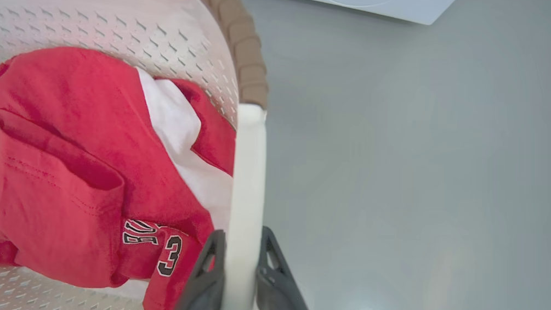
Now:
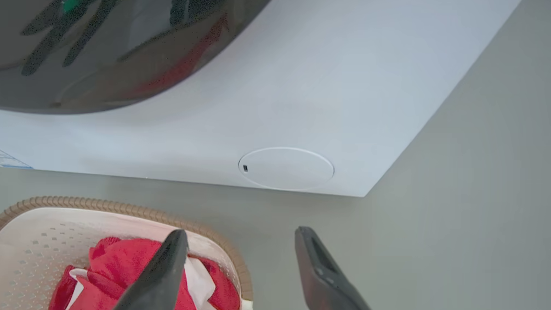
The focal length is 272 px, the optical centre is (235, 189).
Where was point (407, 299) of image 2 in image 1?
[429, 137]
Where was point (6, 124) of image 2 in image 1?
out of view
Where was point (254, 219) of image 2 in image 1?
[292, 48]
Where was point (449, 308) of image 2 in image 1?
[465, 149]
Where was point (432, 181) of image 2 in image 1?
[488, 26]
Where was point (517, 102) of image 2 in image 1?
out of view
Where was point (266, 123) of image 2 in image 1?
out of view
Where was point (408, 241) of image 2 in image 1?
[446, 83]
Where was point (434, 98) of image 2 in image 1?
out of view
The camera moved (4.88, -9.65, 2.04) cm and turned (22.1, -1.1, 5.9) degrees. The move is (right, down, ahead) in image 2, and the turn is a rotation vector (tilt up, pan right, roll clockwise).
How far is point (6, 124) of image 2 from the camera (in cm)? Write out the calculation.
Match in image 1: out of view, so can't triangulate
Depth ≈ 32.9 cm
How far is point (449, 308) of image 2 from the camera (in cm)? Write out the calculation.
Match in image 1: (465, 149)
Lens distortion: too large to triangulate
Depth ≈ 32.7 cm
